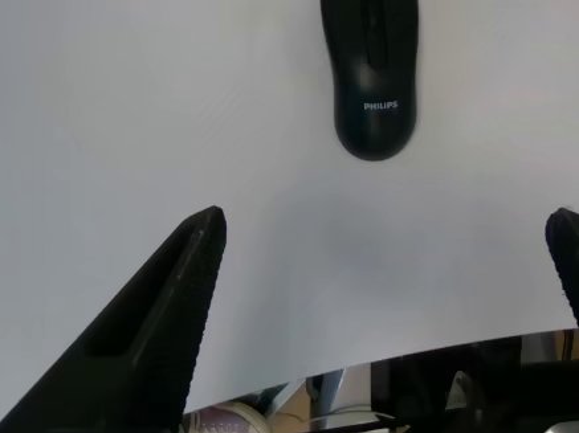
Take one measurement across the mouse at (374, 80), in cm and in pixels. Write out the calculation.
True span ~ 4.9 cm
Edges: (334, 80), (415, 80)
Apparent span = 415 - 334 = 81 px
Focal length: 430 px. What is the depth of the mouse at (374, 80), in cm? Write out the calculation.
Distance = focal length * true span / apparent span = 430 * 4.9 / 81 = 26.0 cm
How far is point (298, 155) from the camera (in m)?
0.297
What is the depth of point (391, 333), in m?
0.342
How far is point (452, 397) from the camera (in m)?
0.399
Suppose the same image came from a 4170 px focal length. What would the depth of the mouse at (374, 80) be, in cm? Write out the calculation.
Distance = focal length * true span / apparent span = 4170 * 4.9 / 81 = 252.3 cm
